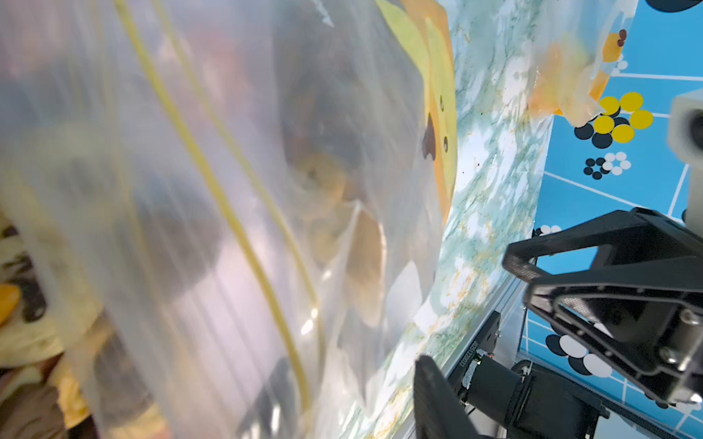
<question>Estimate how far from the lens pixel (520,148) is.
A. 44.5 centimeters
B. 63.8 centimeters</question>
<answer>A</answer>
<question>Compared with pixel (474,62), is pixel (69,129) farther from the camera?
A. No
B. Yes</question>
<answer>A</answer>
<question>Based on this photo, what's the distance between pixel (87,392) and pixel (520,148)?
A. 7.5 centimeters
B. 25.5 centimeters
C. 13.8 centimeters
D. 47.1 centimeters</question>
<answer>D</answer>
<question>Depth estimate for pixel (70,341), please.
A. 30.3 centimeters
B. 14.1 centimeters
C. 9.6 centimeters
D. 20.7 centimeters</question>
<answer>C</answer>
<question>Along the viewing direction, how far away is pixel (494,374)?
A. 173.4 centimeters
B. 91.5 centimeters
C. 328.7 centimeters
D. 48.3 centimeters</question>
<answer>D</answer>
